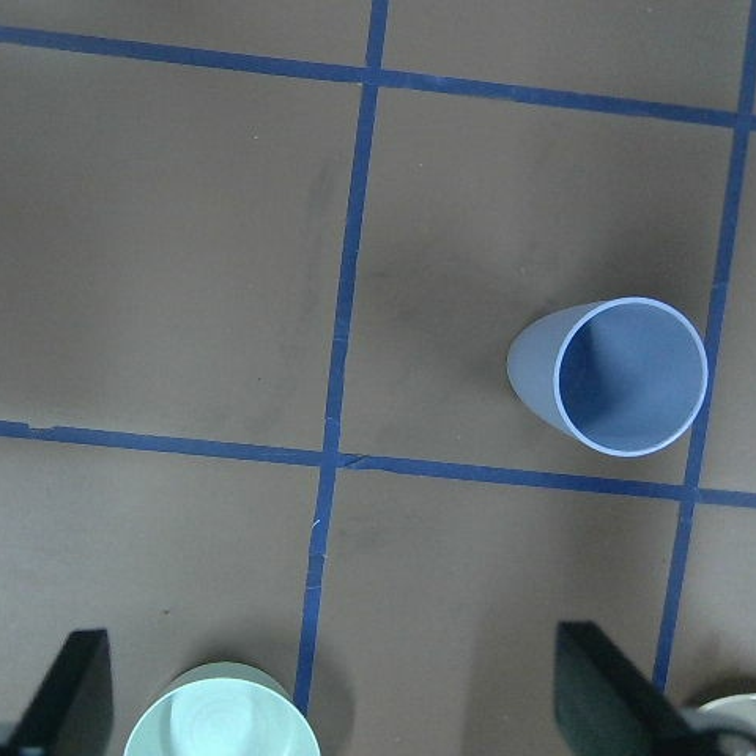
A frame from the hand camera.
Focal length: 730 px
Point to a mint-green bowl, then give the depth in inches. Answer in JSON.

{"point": [222, 717], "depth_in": 19}

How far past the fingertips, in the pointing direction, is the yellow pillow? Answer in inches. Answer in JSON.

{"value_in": null}

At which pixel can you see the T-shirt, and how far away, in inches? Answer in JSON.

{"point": null, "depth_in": null}

